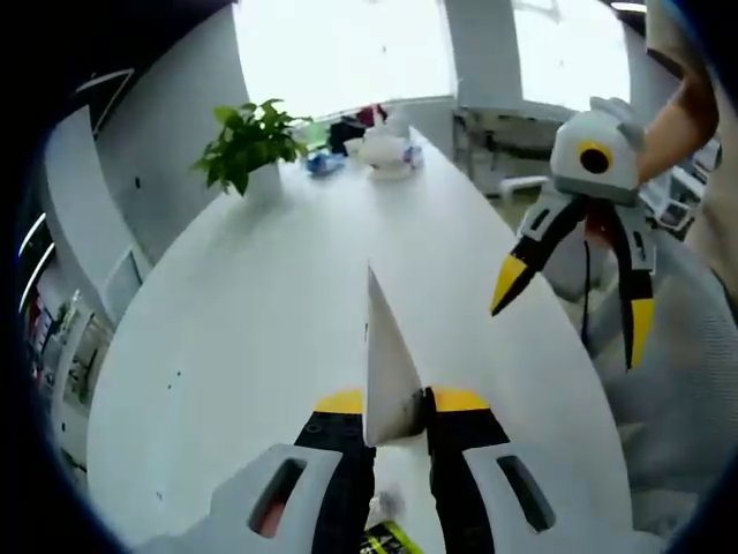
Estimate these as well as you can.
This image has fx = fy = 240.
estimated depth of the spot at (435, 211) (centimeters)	47
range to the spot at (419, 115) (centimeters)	162
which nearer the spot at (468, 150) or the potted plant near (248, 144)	potted plant near (248, 144)
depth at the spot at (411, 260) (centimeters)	37
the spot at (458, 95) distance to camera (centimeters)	145
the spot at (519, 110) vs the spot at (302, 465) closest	spot at (302, 465)
